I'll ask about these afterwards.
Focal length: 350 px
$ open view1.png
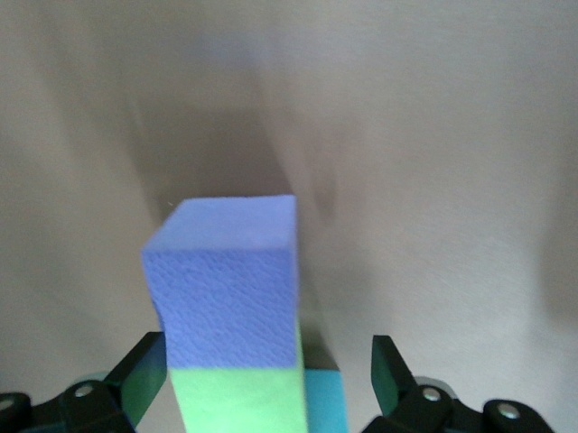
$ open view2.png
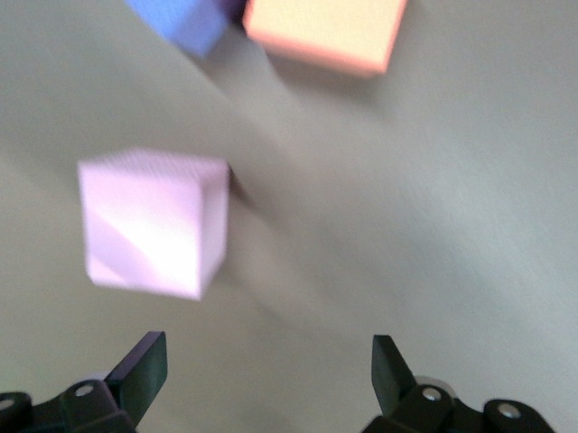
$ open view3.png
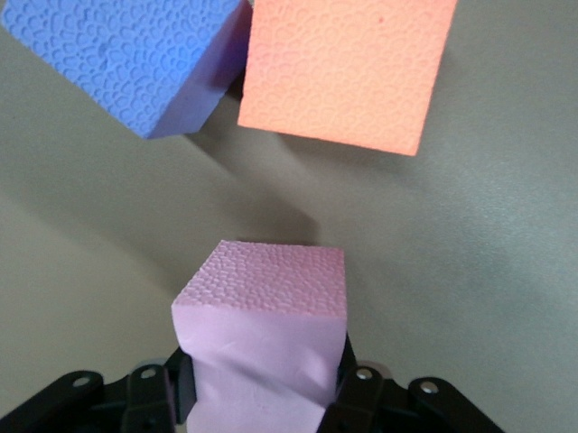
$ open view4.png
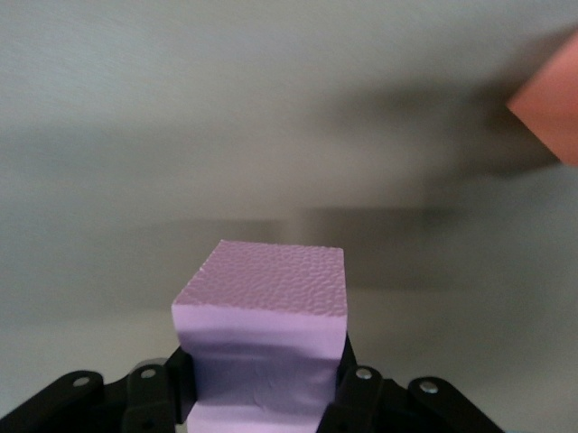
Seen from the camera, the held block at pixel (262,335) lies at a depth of 4.6 inches.
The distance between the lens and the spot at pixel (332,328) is 4.5 inches.
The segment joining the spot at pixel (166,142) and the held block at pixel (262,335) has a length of 6.2 inches.
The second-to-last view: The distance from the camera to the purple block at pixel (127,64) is 4.5 inches.
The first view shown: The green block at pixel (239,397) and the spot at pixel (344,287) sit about 3.2 inches from each other.
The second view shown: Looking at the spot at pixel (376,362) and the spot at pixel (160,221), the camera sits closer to the spot at pixel (376,362).
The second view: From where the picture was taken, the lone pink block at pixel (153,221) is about 6.8 inches away.
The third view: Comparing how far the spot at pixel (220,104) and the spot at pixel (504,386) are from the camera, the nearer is the spot at pixel (220,104).
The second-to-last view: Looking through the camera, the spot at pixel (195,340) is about 4.8 inches away.
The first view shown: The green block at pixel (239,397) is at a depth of 6.4 inches.
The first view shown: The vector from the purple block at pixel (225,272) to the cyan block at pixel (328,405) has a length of 5.8 inches.
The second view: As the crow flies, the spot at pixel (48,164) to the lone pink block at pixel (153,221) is 4.4 inches.
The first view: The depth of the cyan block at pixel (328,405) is 9.1 inches.
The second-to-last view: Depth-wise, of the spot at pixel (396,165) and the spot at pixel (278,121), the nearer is the spot at pixel (278,121).
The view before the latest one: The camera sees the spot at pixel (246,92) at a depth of 4.4 inches.
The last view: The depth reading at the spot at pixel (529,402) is 12.2 inches.
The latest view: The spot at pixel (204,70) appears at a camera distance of 8.2 inches.
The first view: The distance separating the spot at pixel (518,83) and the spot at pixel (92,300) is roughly 10.9 inches.
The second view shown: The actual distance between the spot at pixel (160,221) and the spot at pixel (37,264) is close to 5.7 inches.
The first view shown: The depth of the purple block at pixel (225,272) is 5.4 inches.
